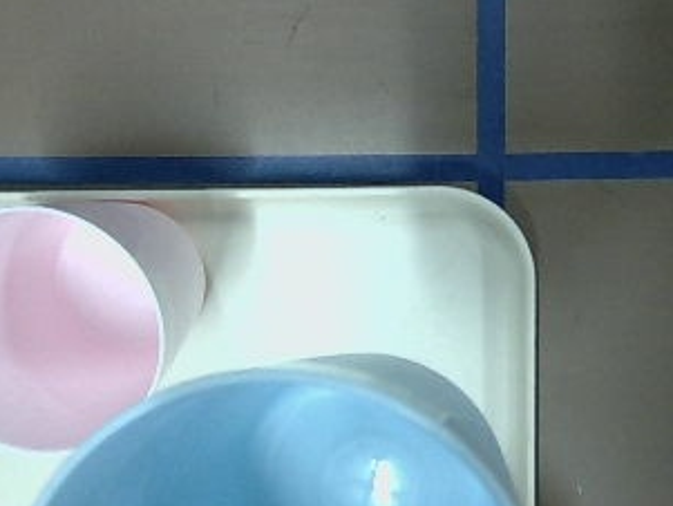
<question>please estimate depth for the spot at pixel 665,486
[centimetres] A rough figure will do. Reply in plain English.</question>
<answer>The spot at pixel 665,486 has a depth from the camera of 38 centimetres.</answer>
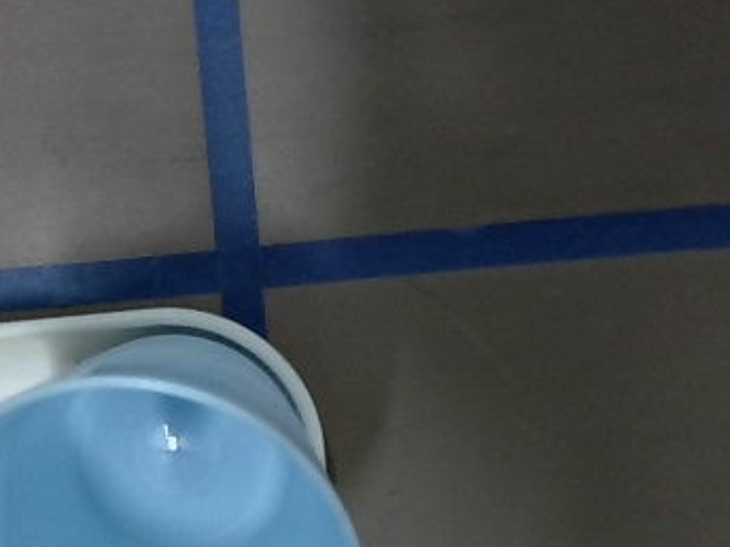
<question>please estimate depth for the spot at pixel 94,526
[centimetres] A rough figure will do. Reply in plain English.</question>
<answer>The spot at pixel 94,526 has a depth from the camera of 22 centimetres.</answer>
